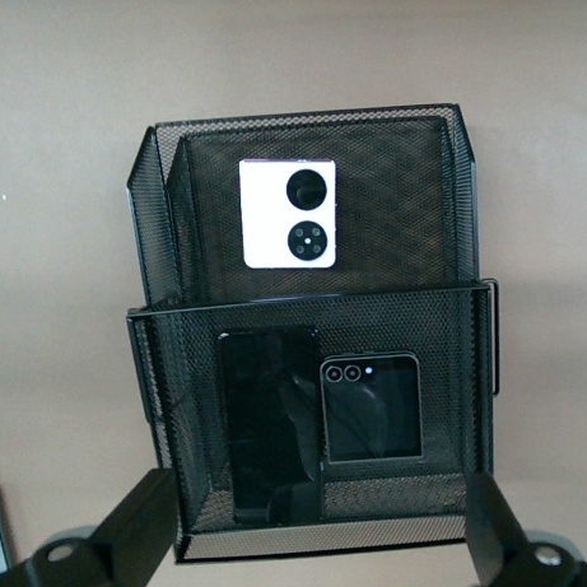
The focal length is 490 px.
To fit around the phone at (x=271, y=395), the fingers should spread 7.0 cm.
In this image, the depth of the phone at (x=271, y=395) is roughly 36.2 cm.
